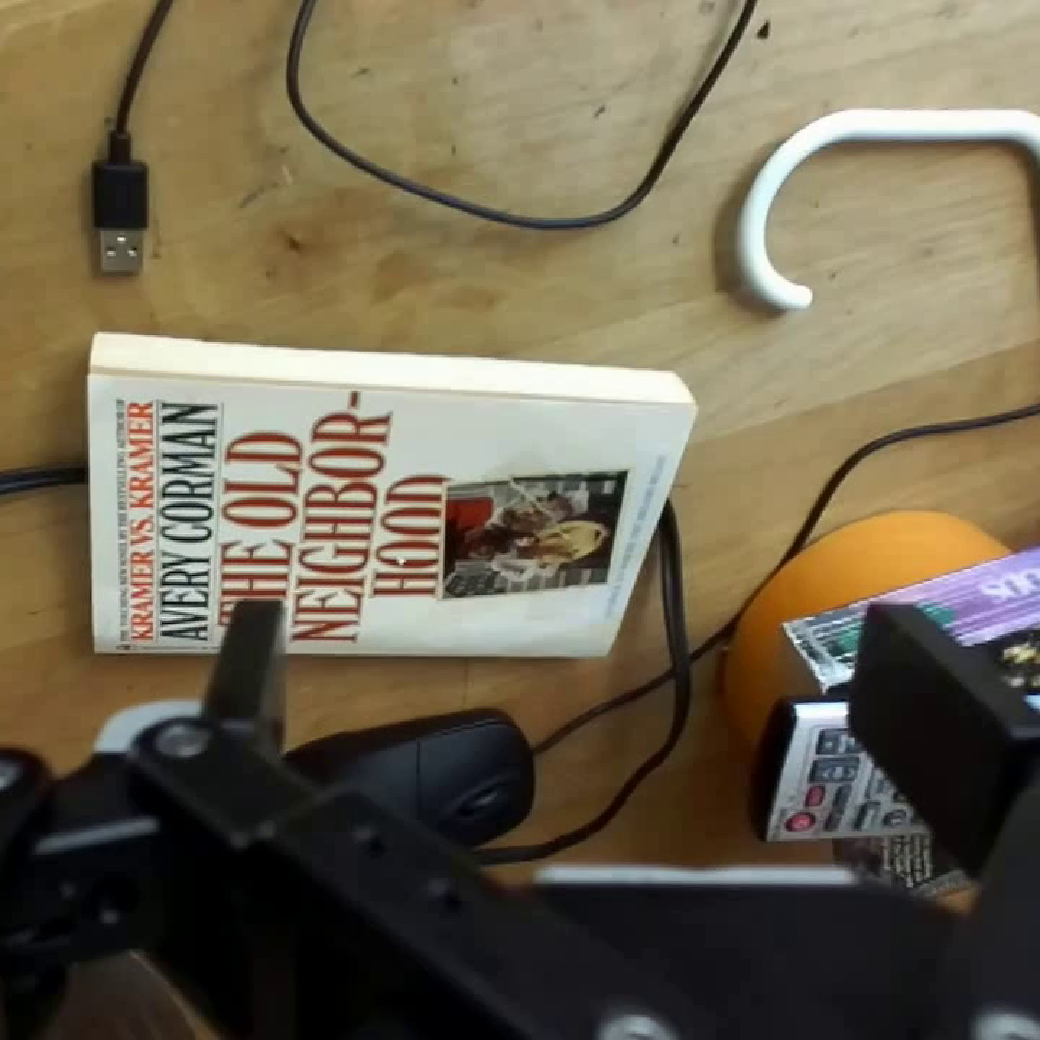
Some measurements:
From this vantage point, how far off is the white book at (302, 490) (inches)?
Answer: It's 12.5 in away.
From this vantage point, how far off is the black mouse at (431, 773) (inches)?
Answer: It's 15.0 in away.
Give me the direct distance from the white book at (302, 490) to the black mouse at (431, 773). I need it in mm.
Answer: Looks like 125 mm.
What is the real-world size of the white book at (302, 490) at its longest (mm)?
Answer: 178 mm end to end.
